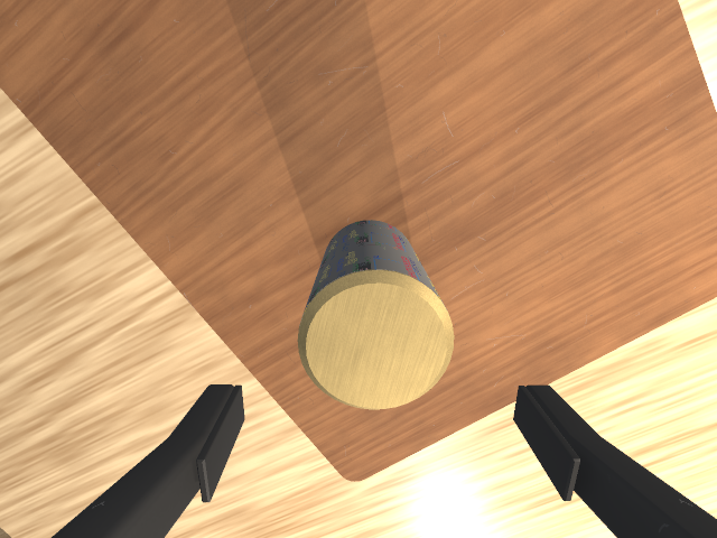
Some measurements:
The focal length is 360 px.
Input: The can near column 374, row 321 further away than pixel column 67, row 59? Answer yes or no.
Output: no
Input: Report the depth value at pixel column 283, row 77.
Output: 228 mm
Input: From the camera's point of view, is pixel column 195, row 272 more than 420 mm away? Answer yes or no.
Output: no
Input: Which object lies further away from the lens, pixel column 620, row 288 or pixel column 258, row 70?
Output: pixel column 620, row 288
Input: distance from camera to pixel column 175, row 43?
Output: 223 mm
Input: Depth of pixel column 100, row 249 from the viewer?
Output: 263 mm
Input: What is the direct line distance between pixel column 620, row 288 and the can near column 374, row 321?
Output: 227 mm
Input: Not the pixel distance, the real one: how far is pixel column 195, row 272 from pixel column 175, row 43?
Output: 149 mm
